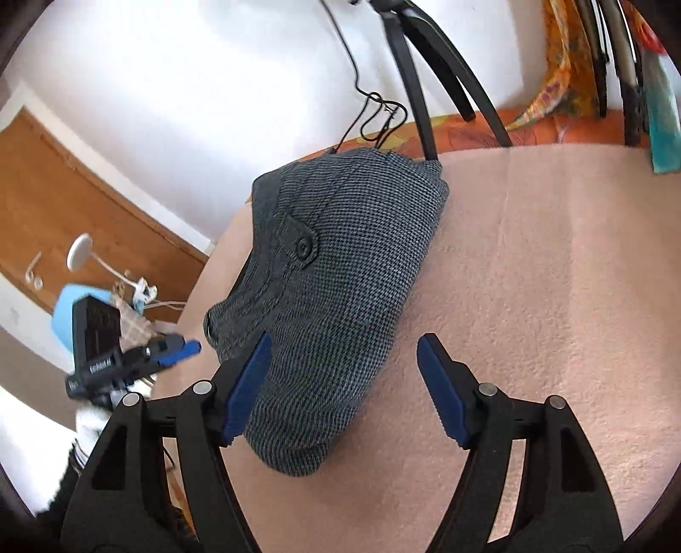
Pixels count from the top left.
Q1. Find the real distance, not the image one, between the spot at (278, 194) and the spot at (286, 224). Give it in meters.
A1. It's about 0.039 m.

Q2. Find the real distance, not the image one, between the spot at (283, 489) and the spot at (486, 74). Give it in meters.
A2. It's about 0.438 m.

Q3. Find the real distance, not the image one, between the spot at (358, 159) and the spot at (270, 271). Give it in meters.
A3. It's about 0.135 m.

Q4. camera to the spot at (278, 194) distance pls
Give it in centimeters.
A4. 26.0 cm, roughly.

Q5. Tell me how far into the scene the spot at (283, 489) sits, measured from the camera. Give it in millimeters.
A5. Close to 158 mm.

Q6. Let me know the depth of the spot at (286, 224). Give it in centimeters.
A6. Approximately 24.6 cm.

